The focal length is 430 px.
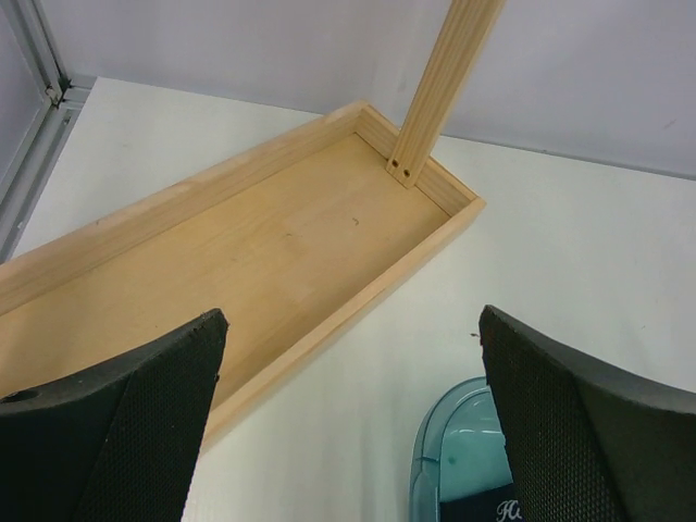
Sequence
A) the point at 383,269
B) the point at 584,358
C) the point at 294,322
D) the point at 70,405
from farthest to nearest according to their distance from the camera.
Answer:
the point at 383,269 → the point at 294,322 → the point at 584,358 → the point at 70,405

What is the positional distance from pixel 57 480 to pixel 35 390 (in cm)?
2.2

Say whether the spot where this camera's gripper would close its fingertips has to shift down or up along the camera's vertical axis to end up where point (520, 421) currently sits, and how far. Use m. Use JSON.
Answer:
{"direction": "down", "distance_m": 0.023}

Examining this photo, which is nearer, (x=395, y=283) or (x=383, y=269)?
(x=395, y=283)

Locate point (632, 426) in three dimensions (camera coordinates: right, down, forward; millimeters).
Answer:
(44, 26, 66)

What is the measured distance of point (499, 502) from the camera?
1.290 feet

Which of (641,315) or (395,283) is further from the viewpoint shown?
(641,315)

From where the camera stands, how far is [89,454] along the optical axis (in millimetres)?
73

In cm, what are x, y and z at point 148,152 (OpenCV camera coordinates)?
(-26.2, -13.9, 53.8)

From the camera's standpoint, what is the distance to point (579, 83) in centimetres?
65.5

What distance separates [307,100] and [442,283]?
352mm

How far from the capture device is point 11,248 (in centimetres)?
44.8

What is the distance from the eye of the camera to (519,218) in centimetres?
63.6

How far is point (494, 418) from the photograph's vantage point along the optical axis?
434mm

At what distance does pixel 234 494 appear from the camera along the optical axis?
365mm

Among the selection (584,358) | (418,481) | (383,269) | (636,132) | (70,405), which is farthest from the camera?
(636,132)

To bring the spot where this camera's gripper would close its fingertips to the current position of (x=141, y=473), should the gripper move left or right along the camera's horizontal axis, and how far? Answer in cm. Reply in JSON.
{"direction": "left", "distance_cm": 4.4}

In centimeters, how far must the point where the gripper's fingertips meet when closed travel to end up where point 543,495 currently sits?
7.7

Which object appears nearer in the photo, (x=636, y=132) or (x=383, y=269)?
(x=383, y=269)

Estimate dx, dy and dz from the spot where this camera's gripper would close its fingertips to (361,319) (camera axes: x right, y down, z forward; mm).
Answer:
(10, 45, 332)

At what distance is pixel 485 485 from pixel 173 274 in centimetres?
38.5

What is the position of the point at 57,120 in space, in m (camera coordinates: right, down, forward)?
(-0.397, -0.190, 0.561)

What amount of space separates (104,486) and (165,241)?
0.432m

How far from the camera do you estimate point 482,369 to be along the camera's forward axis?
19.17 inches

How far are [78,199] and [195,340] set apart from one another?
1.507 ft

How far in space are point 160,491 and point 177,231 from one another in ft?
1.389

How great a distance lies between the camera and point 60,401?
0.234 ft
